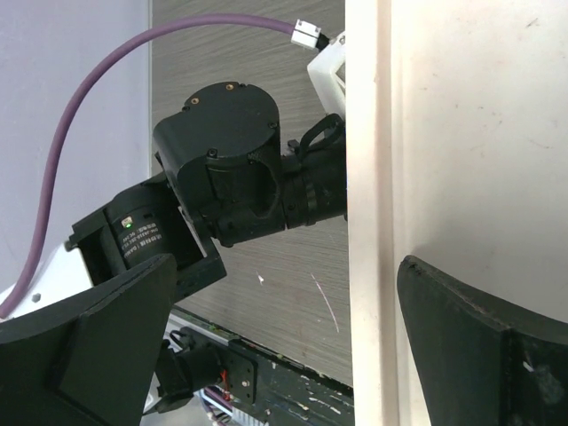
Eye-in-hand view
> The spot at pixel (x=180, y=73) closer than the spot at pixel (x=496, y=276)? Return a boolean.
false
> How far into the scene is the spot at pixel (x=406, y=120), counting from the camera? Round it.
approx. 15 centimeters
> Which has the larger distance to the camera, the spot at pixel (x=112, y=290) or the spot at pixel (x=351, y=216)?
the spot at pixel (x=351, y=216)
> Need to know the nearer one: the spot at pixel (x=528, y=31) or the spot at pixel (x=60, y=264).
the spot at pixel (x=528, y=31)
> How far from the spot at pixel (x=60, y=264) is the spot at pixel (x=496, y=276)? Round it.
approx. 25 centimeters
